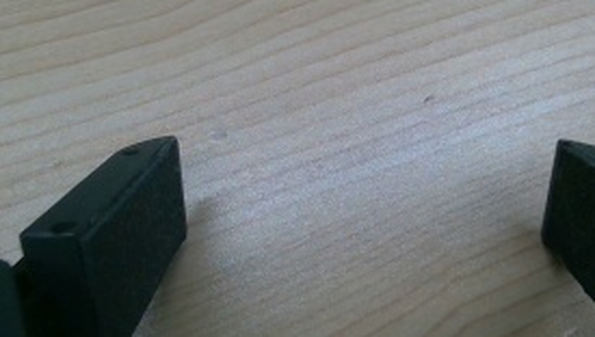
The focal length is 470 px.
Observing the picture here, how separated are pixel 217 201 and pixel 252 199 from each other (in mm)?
10

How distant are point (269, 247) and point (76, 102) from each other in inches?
2.96

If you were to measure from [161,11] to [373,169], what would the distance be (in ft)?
0.30

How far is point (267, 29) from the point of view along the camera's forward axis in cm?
16.0

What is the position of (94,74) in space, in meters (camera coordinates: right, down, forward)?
(-0.065, -0.030, 0.151)

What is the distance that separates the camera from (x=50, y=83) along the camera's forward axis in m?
0.15

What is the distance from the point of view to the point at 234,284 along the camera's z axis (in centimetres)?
13.3

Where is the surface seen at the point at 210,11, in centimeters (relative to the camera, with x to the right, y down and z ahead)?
(-3.0, -5.5, 16.1)

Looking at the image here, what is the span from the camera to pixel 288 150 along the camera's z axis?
0.15 meters

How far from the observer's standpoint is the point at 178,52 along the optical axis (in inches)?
6.12

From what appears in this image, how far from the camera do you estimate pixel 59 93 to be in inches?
5.83

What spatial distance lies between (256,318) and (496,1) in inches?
5.53

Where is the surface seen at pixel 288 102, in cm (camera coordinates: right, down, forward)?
(-0.3, -2.2, 15.2)

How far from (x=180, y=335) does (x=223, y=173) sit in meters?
0.05

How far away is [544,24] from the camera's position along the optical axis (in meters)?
0.17

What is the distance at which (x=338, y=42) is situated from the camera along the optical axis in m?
0.16

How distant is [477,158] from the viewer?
0.15 m

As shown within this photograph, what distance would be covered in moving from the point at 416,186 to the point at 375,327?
4.3 cm
